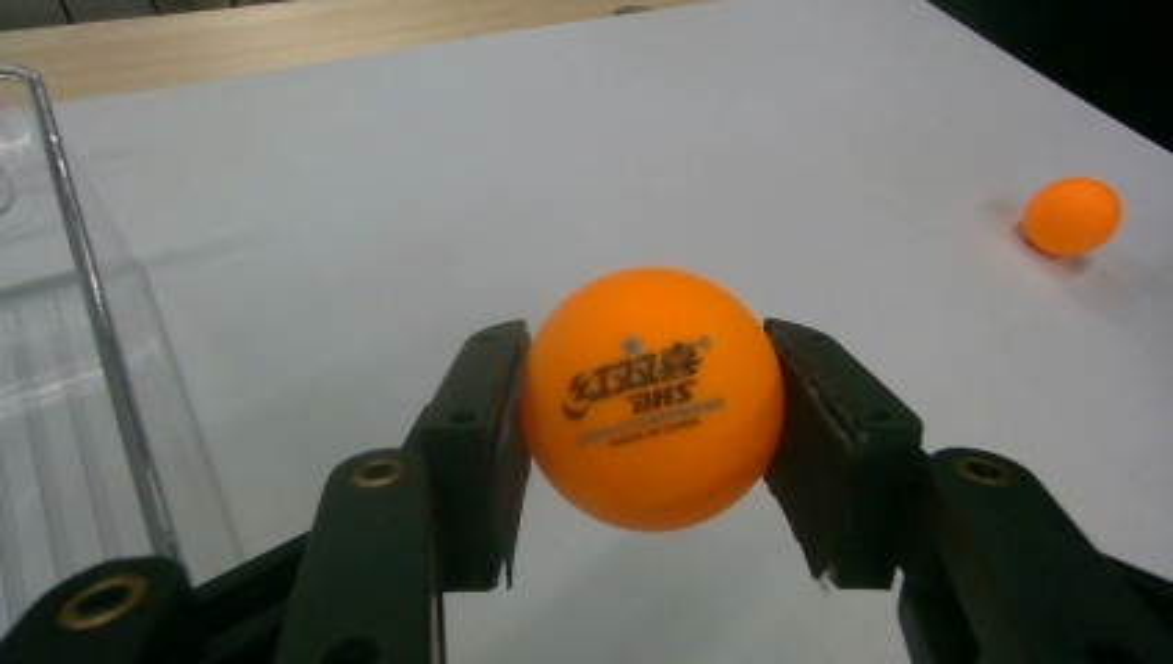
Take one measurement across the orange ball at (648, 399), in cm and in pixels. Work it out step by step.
Real size ≈ 3.5 cm
Endpoints: (521, 399), (781, 399)
Size in the image = 781 - 521 = 260 px
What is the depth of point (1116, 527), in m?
0.23
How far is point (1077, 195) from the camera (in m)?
0.30
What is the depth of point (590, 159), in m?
0.30
